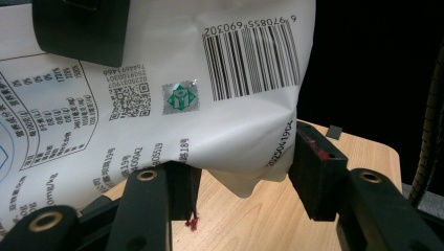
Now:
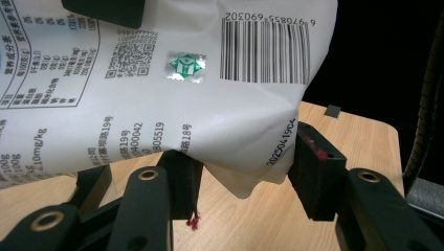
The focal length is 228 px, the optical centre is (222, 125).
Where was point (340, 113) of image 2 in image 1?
[342, 134]
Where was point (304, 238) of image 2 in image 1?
out of view
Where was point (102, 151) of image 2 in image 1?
moved
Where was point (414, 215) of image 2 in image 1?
on the gripper
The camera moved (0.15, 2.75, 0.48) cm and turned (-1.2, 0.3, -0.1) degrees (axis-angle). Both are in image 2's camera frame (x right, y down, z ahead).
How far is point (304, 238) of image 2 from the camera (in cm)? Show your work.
Same point in image 1: out of view, so can't triangulate
Depth ≈ 17.9 cm
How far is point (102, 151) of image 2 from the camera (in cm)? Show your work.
Same point in image 1: it moved, so can't triangulate
Depth ≈ 7.6 cm
